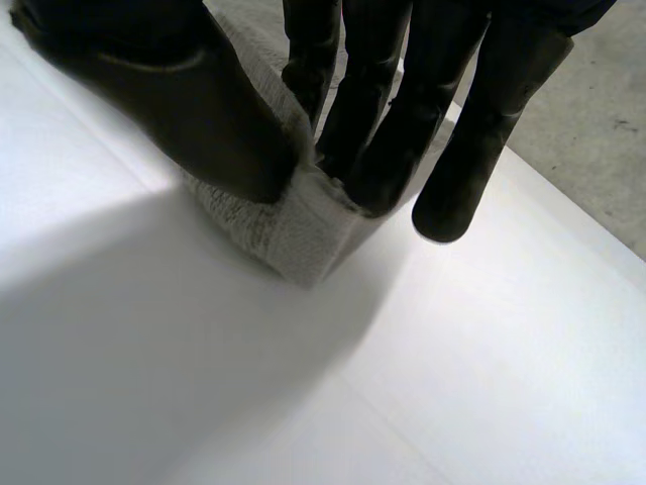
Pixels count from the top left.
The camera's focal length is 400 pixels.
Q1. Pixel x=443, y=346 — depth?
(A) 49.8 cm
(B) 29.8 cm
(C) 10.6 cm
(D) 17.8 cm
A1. (D)

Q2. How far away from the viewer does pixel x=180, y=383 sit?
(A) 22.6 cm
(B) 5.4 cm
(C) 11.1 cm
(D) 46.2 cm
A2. (C)

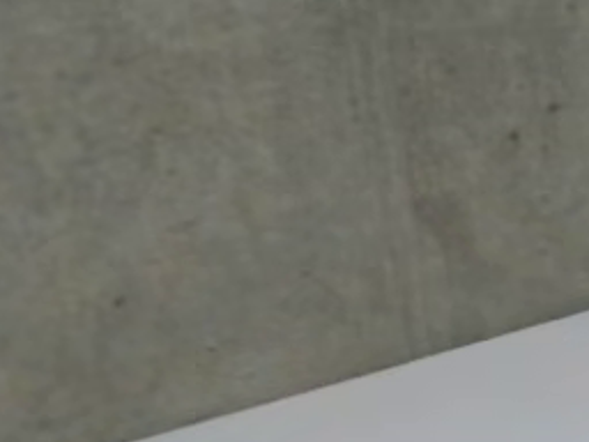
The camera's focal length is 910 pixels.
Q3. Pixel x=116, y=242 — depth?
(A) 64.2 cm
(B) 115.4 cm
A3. (A)

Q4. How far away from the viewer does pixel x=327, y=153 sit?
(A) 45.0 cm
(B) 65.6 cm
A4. (B)

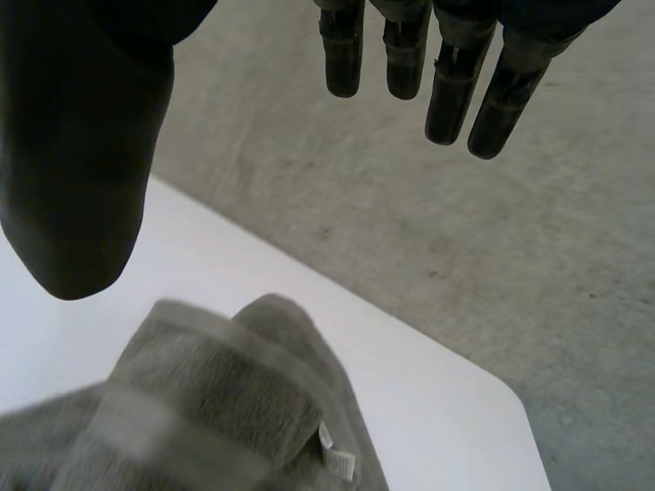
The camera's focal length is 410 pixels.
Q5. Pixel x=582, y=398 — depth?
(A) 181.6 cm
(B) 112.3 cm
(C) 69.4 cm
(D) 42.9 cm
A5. (C)

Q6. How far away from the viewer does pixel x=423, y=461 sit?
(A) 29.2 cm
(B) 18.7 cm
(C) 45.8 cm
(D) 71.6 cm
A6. (C)

